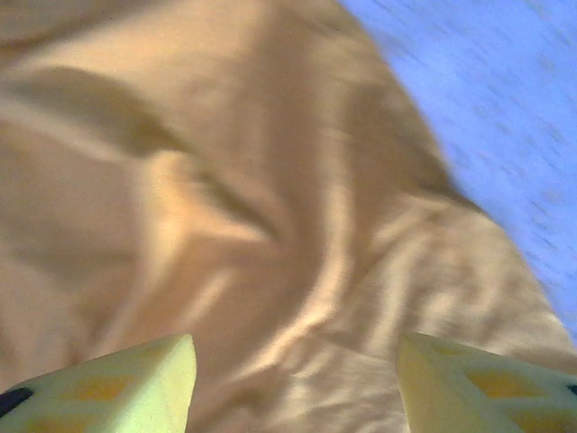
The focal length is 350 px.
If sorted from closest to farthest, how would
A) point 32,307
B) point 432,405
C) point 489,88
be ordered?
point 432,405
point 489,88
point 32,307

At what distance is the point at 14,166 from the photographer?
0.204m

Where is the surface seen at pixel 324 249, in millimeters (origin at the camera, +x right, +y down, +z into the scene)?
(16, 13, 162)

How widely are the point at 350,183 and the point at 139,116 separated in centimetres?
11.1

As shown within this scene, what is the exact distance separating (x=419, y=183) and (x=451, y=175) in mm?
13

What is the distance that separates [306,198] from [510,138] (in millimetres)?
85

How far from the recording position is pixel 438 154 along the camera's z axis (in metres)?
0.144

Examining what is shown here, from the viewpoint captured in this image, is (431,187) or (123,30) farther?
(123,30)

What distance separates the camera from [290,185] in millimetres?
162

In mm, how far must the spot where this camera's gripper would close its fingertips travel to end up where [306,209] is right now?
79

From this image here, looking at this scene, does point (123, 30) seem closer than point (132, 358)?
No

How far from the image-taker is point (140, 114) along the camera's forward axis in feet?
0.582

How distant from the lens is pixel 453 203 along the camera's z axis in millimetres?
144

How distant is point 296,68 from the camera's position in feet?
0.505

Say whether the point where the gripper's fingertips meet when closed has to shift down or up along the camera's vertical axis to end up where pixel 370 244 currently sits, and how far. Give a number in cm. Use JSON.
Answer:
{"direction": "up", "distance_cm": 2.4}

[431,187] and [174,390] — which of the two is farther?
[431,187]

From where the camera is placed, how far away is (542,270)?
0.139 metres

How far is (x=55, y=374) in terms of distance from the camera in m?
0.069

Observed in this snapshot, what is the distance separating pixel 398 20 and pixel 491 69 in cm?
4.1

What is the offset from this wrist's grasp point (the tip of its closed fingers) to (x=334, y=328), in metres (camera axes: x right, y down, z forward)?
(0.019, 0.016, 0.073)

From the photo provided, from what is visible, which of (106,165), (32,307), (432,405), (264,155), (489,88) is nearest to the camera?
(432,405)

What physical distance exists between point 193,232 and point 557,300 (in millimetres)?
162

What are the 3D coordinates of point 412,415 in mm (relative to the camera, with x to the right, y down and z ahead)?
(29, 46, 82)

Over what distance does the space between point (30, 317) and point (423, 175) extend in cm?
24.1

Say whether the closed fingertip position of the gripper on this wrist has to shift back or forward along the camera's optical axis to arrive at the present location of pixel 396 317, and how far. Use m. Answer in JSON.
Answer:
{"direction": "forward", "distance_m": 0.064}

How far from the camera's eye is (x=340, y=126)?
15.2 centimetres

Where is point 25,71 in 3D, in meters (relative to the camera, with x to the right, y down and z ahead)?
(-0.146, -0.082, 0.193)
